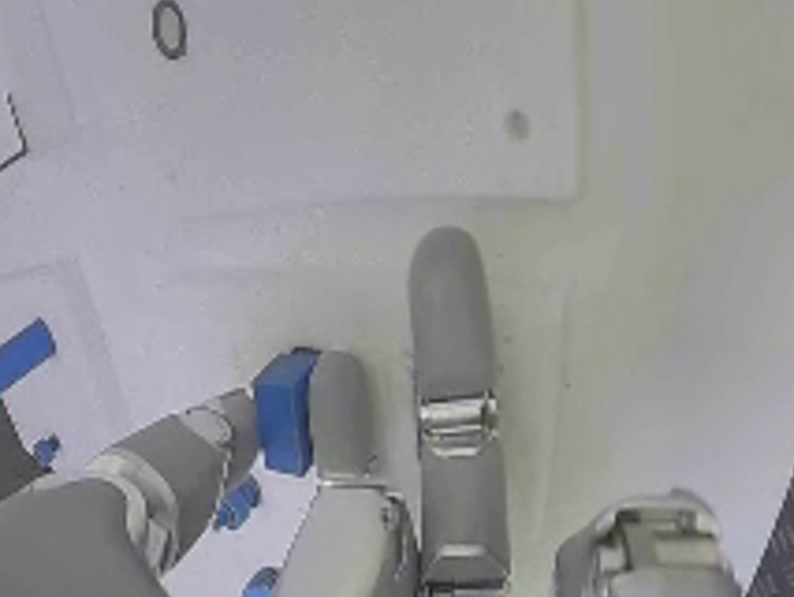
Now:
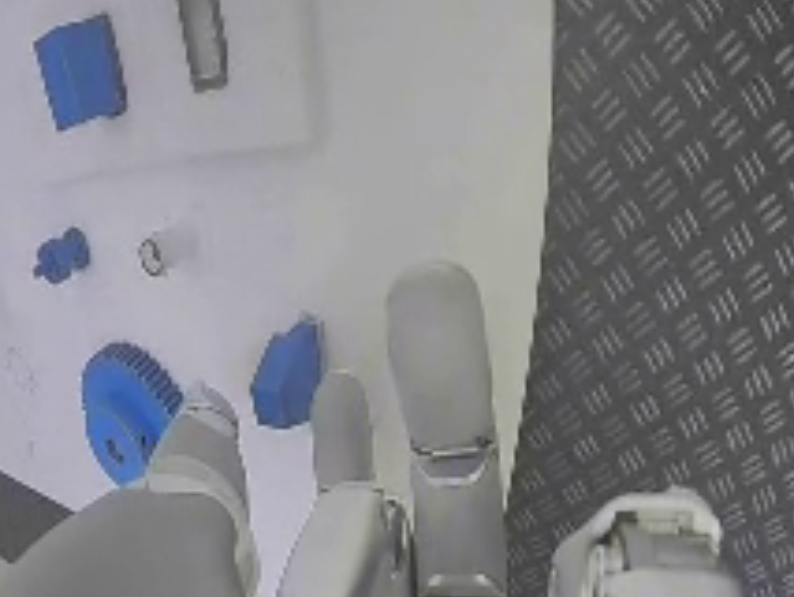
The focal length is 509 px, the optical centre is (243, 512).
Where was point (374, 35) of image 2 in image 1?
[612, 485]
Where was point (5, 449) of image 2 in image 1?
hidden
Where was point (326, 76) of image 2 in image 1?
[557, 498]
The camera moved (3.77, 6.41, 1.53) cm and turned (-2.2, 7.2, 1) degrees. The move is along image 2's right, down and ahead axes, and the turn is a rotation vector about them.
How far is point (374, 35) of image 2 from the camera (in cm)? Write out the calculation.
In image 1: (612, 485)
Lens distortion: too large to triangulate
Depth by eye ≈ 8.0 cm
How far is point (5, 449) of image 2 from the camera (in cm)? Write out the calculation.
In image 1: hidden, so can't triangulate
Depth by eye ≈ 32.1 cm
